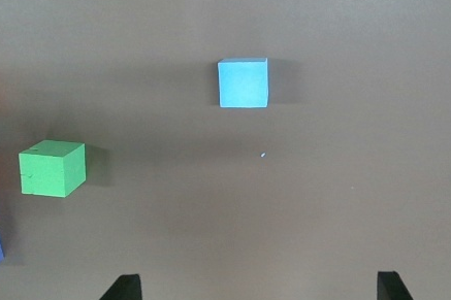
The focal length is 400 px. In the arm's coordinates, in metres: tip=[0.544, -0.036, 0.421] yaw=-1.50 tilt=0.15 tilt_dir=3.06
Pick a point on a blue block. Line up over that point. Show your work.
Blue block: at (244, 75)
Spot straight below the gripper: (282, 99)
Offset right in the image ≈ -0.047 m
Offset up in the image ≈ 0.040 m
Image right, in the arm's axes = (cos(yaw), sin(yaw)) = (cos(-1.50), sin(-1.50)) = (0.071, -0.997)
Image up, in the arm's axes = (-sin(yaw), cos(yaw)) = (0.997, 0.071)
Move = offset right × image right + offset up × image up = -0.047 × (0.071, -0.997) + 0.040 × (0.997, 0.071) = (0.037, 0.050) m
Target = tip + move = (0.544, -0.036) + (0.037, 0.050) = (0.581, 0.014) m
Distance to move = √(0.037² + 0.050²) = 0.062 m
Lined up before the move (within 0.02 m)? 0.062 ≥ 0.02, so no
